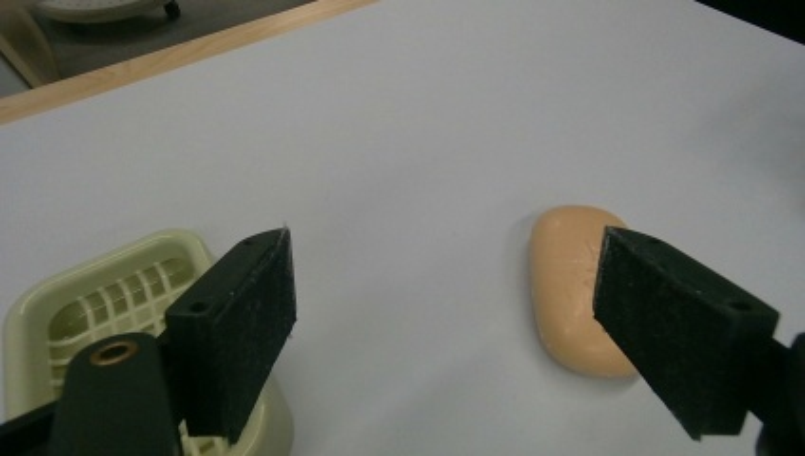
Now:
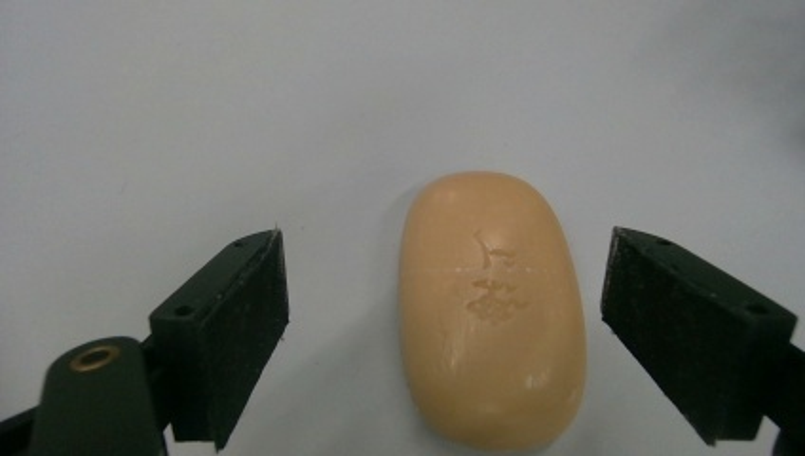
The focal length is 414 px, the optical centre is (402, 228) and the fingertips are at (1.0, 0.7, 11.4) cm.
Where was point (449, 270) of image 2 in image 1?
[568, 261]
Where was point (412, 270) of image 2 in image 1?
[543, 260]
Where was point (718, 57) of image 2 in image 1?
[747, 144]
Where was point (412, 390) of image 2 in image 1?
[541, 335]
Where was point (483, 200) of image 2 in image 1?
[587, 221]
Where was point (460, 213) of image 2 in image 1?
[572, 229]
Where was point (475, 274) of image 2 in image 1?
[587, 264]
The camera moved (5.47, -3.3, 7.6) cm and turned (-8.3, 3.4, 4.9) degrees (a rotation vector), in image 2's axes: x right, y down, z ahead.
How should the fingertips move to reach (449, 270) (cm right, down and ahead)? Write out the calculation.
Same point in image 1: (568, 261)
Lens distortion: small
With the camera's turn undone = (568, 261) rotated by (8.3, -3.4, -4.9) degrees = (540, 188)
Parallax in x = 540 - 449 = 91 px
Pixels from centre = 540 - 402 = 138 px
Depth = (focal length · move right - pixels from centre · move ahead) / parallax = (414 · 5.47 - 138 · 7.6) / 91 = (2264.58 - 1048.8) / 91 = 1215.78 / 91 = 13.4 cm
Right of the camera = (x - centre x) · depth / focal length = (449 - 402) · 13.4 / 414 = 1.5 cm
Down from the camera = (y - centre y) · depth / focal length = (270 - 228) · 13.4 / 414 = 1.4 cm
Offset = (right, down, depth) - fingertips = (1.5, 1.4, 13.4) - (1.0, 0.7, 11.4) = (0.5, 0.7, 2.0) cm
Would the fingertips close on that exact spot? no
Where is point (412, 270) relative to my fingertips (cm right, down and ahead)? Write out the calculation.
Same point in image 1: (543, 260)
Lens distortion: small
With the camera's turn undone = (543, 260) rotated by (8.3, -3.4, -4.9) degrees = (516, 189)
Parallax in x = 516 - 412 = 104 px
Pixels from centre = 516 - 402 = 114 px
Depth = (focal length · move right - pixels from centre · move ahead) / parallax = (414 · 5.47 - 114 · 7.6) / 104 = (2264.58 - 866.4) / 104 = 1398.18 / 104 = 13.4 cm
Right of the camera = (x - centre x) · depth / focal length = (412 - 402) · 13.4 / 414 = 0.3 cm
Down from the camera = (y - centre y) · depth / focal length = (270 - 228) · 13.4 / 414 = 1.4 cm
Offset = (right, down, depth) - fingertips = (0.3, 1.4, 13.4) - (1.0, 0.7, 11.4) = (-0.7, 0.7, 2.0) cm
Would the fingertips close on that exact spot? no
